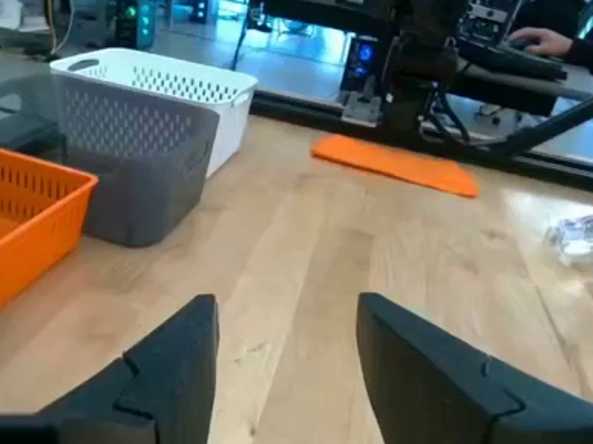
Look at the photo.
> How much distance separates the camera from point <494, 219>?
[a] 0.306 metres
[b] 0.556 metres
b
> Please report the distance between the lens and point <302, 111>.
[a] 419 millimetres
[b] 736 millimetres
b
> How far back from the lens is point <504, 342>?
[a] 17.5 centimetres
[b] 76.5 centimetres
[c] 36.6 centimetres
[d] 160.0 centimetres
c
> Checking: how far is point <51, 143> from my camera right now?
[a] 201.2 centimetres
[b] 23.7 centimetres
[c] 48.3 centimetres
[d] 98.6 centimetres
c
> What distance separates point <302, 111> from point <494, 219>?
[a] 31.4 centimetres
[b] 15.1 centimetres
a
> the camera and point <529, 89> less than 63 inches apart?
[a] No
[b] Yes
b
